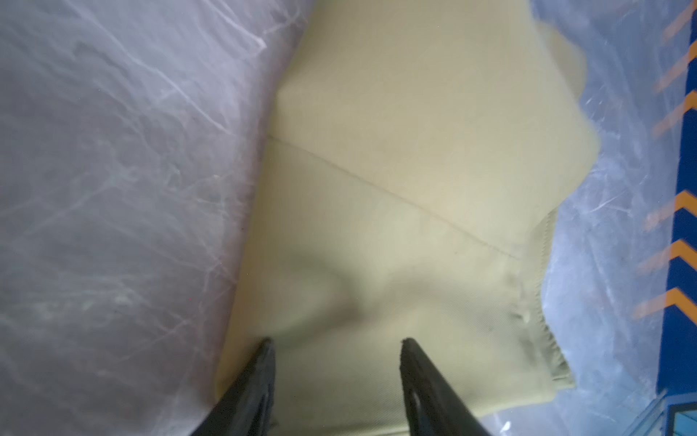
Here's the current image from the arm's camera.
real distance pixel 158,150 to pixel 159,305 = 5cm
pixel 151,198 camera distance = 9cm
pixel 150,393 z-depth = 9cm
